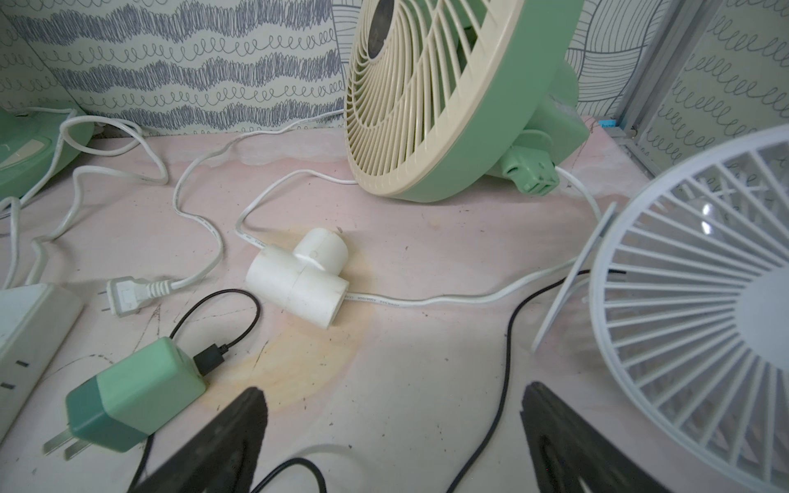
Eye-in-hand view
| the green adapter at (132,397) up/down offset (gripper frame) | down by 43 mm |
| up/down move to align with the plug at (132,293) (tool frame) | down by 46 mm |
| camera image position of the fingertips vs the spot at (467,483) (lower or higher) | higher |
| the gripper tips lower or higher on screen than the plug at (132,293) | lower |
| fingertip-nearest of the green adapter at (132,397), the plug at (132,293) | green adapter |
